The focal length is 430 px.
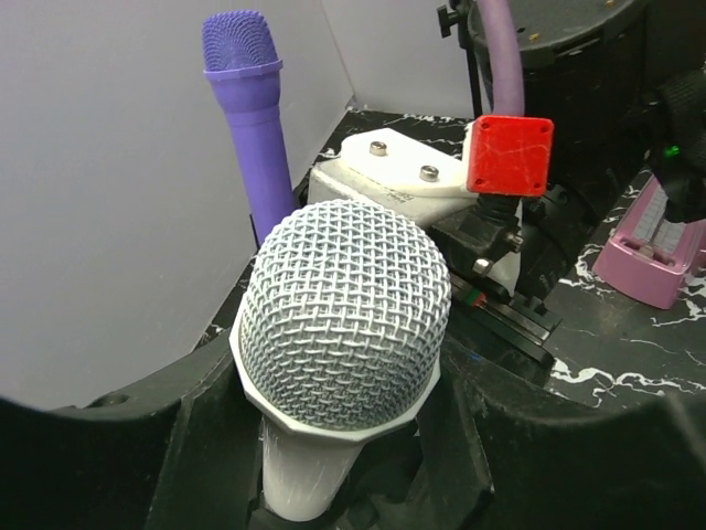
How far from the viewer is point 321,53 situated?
795 millimetres

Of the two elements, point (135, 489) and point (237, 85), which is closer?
point (135, 489)

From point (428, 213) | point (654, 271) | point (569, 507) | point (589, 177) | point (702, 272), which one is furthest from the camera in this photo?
point (702, 272)

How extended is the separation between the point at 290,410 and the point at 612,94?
6.04 inches

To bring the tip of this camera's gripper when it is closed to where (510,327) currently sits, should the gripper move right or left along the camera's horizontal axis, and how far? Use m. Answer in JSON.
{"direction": "right", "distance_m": 0.062}

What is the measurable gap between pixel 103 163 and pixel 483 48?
506 mm

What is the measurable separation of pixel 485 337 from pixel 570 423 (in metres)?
0.130

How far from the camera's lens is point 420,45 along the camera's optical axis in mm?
728

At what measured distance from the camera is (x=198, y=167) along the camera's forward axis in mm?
630

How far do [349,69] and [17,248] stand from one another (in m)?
0.650

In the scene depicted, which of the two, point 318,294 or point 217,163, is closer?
point 318,294

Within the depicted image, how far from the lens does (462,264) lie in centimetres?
12.7

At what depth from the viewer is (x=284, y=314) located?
86 mm

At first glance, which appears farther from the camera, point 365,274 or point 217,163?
point 217,163

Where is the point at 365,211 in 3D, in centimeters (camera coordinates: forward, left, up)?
(9.7, -0.5, 1.3)

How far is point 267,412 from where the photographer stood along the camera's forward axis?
77 mm

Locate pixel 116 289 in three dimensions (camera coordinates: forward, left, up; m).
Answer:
(0.565, 0.301, -0.028)

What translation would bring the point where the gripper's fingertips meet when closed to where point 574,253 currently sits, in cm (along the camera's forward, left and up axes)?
(4.4, -10.5, 2.5)

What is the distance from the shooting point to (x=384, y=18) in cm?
71.7

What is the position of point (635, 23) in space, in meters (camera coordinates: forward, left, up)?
(0.137, -0.093, 0.078)

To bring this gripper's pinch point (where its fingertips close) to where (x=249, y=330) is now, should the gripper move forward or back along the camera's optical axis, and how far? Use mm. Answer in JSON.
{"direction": "back", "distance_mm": 56}

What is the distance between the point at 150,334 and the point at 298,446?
1.934ft

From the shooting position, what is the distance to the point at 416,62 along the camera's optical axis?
76.0 cm

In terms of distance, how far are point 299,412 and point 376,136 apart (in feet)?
0.291

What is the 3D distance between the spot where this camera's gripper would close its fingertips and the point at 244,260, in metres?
0.623

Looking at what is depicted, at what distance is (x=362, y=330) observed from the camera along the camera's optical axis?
8.3 centimetres

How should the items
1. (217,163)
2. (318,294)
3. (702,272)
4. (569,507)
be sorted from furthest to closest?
(217,163) → (702,272) → (318,294) → (569,507)
